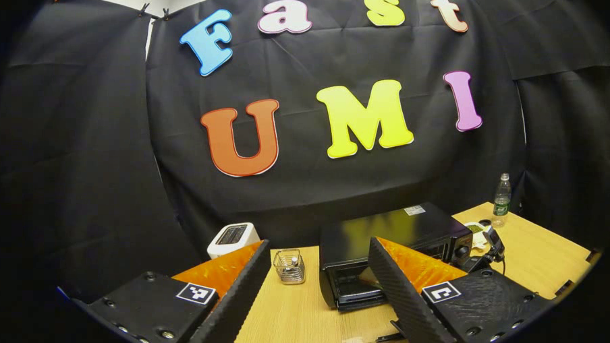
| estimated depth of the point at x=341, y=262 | 0.35 metres. |
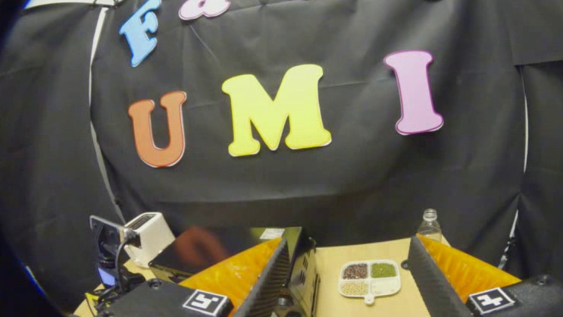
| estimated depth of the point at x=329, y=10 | 0.63 metres. |
